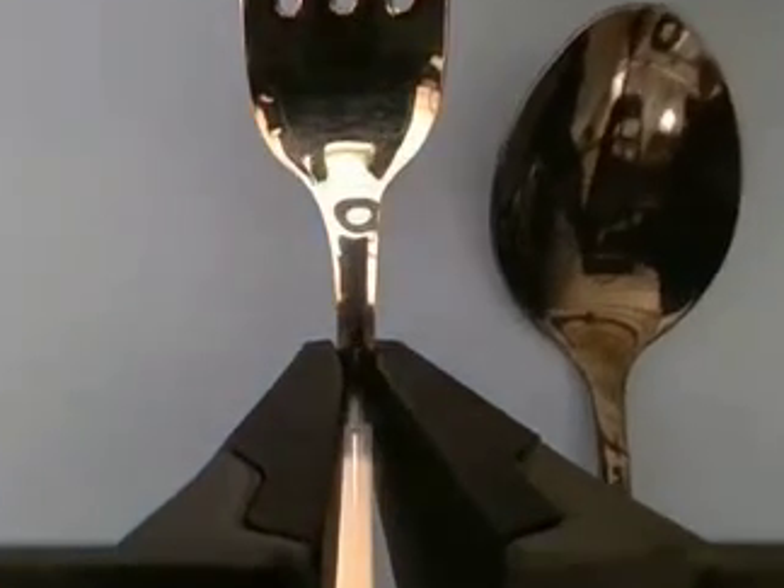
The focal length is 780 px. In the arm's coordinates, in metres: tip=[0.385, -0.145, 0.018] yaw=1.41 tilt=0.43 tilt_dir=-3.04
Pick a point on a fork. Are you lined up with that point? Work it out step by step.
Fork: pixel (344, 27)
Going straight down, the gripper lands at: (369, 361)
Error right in the picture ≈ -0.002 m
Error up in the picture ≈ 0.045 m
Picture right, in the arm's axes = (cos(yaw), sin(yaw)) = (cos(1.41), sin(1.41)) = (0.160, 0.987)
Picture up, in the arm's axes = (-sin(yaw), cos(yaw)) = (-0.987, 0.160)
Move = error right × picture right + error up × picture up = -0.002 × (0.160, 0.987) + 0.045 × (-0.987, 0.160) = (-0.045, 0.005) m
Goal = tip + move = (0.385, -0.145) + (-0.045, 0.005) = (0.340, -0.140) m
Length of the move = √((-0.045)² + 0.005²) = 0.045 m
Lined up (within 0.02 m)? 0.045 ≥ 0.02, so no
